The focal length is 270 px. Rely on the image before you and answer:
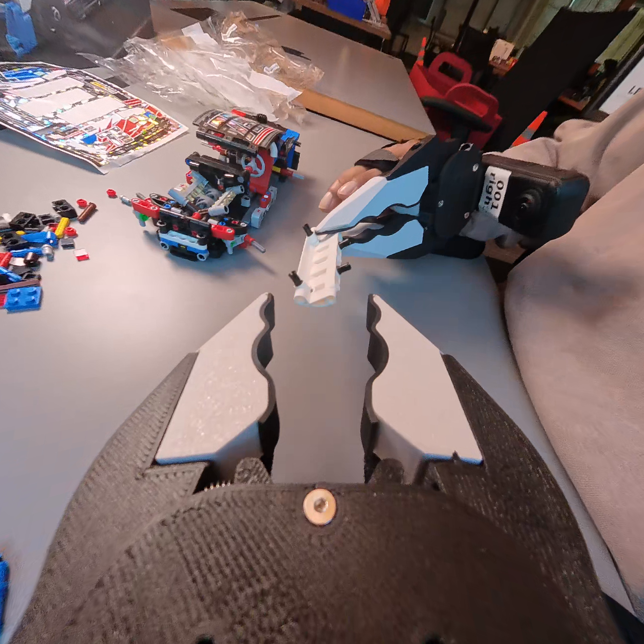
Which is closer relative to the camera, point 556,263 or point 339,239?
point 339,239

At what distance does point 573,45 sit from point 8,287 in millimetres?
1434

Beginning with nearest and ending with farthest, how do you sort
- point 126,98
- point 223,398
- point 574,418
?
point 223,398
point 574,418
point 126,98

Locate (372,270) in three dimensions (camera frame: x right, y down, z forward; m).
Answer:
(0.055, -0.056, 0.298)

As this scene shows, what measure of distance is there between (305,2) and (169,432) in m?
2.940

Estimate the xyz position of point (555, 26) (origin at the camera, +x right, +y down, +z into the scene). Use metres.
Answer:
(0.819, -1.037, 0.949)

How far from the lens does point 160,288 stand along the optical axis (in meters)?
0.214

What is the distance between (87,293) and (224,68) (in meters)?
0.417

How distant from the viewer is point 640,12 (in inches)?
144.77

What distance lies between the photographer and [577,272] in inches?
9.46

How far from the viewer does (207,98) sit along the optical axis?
0.414 metres

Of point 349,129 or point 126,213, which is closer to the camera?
point 126,213

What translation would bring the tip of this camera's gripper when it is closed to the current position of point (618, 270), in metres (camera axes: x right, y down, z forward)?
(0.233, -0.026, 0.059)

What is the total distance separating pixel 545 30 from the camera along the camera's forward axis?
987 mm

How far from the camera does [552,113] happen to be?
274.3cm

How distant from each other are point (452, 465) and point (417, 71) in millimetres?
1394

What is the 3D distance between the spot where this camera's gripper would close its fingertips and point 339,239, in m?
0.070

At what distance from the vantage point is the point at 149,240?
0.242 m

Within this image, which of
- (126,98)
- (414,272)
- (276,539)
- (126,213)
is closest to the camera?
(276,539)

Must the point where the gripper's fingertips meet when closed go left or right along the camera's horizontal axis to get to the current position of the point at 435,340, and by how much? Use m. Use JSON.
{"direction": "right", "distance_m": 0.108}

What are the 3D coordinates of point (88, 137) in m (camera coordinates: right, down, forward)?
(-0.258, -0.203, 0.298)

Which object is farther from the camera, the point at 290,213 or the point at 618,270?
the point at 290,213

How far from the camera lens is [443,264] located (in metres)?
0.344

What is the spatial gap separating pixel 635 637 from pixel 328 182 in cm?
47.5

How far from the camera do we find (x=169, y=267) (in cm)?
23.0

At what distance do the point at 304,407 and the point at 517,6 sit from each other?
23.988 feet

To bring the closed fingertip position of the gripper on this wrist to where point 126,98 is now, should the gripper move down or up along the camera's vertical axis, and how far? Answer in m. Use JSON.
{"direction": "up", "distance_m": 0.280}
